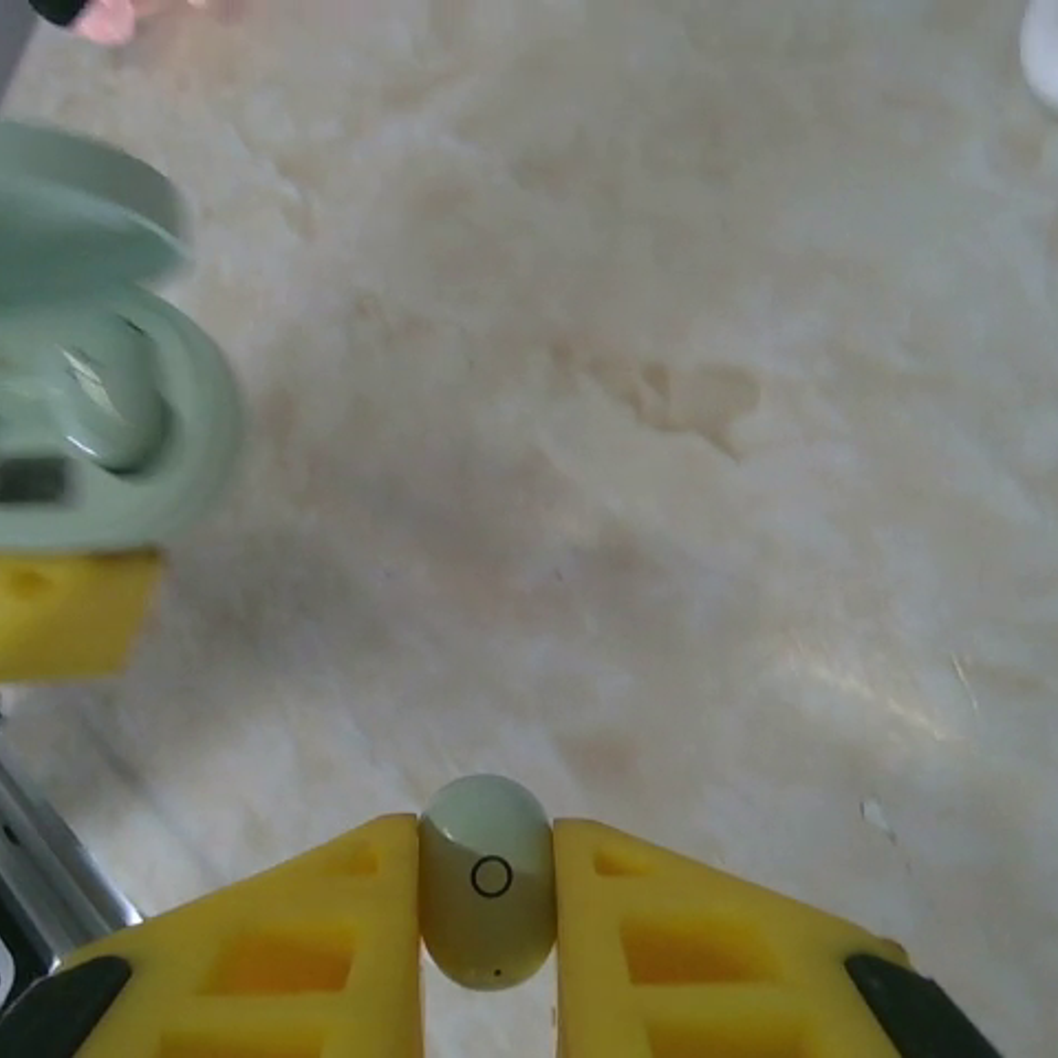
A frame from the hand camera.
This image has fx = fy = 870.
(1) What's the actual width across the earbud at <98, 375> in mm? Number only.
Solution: 16
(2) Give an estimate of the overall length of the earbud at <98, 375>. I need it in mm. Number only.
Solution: 23
